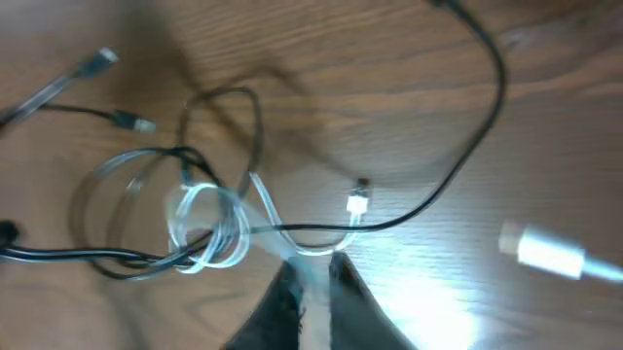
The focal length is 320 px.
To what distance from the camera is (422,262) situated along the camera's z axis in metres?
0.27

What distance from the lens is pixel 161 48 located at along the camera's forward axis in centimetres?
35.0

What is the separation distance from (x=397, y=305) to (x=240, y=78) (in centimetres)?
26.3

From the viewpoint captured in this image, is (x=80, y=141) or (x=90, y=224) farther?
(x=90, y=224)

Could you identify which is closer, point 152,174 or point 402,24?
point 402,24

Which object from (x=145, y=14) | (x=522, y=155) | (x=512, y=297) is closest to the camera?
(x=522, y=155)

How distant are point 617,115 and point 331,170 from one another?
20.0 cm

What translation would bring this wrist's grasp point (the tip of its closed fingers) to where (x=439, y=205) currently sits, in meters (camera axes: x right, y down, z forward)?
(0.106, -0.009, 0.161)

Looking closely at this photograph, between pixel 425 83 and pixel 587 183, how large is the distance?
0.13 m

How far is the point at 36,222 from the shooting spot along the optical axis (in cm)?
55.9

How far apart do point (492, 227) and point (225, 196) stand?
259 mm

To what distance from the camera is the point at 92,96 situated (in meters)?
0.42

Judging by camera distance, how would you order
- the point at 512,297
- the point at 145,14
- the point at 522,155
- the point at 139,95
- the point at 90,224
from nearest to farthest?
the point at 522,155
the point at 512,297
the point at 145,14
the point at 139,95
the point at 90,224

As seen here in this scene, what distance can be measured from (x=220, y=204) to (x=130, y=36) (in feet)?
0.74

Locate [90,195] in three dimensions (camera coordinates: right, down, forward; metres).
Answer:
(-0.327, 0.033, 0.469)

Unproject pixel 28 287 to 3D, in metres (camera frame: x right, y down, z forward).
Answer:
(-0.558, 0.227, 0.624)

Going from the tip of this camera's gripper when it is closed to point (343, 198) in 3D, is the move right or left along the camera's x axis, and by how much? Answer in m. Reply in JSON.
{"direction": "right", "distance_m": 0.032}

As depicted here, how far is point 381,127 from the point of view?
0.26 metres

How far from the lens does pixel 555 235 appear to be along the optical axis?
225 millimetres

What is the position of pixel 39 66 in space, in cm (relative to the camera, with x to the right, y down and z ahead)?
(-39.5, -15.8, 46.0)

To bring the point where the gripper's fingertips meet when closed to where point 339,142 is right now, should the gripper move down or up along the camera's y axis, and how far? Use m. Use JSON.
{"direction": "up", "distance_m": 0.063}

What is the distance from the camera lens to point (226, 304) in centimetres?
38.7

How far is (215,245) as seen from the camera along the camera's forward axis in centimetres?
37.3

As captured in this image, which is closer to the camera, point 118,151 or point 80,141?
point 118,151

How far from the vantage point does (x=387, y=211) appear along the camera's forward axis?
27.5 centimetres

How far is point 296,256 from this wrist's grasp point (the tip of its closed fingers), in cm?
23.8

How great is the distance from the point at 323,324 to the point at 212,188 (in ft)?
0.62
